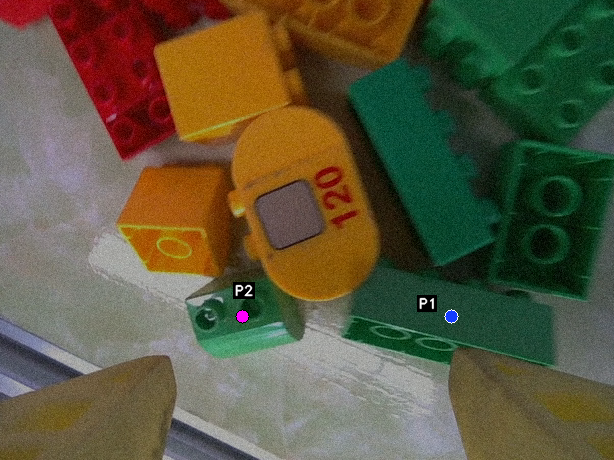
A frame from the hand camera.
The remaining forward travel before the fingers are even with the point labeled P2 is 3.5 centimetres.
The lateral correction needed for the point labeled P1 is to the right.
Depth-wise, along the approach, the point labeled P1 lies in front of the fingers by 3.0 centimetres.
